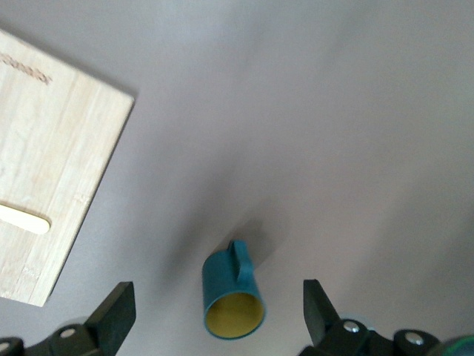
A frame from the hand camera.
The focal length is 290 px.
The in-plane displacement between the gripper axis and the cup at x=233, y=300 amounts to 0.6 centimetres right and 14.3 centimetres down.
The remaining forward travel before the fingers are even with the cup at x=233, y=300 is 23.2 centimetres.
